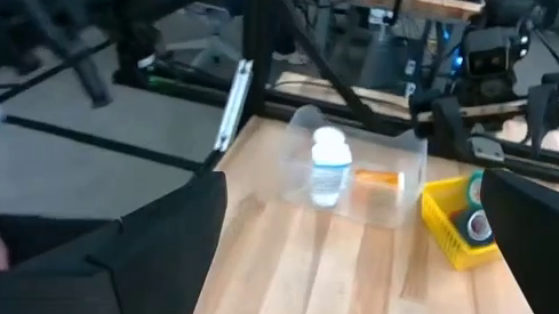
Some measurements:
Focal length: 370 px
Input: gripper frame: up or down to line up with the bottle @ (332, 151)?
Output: Down.
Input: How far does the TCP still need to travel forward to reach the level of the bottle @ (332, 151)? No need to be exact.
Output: 34 cm.
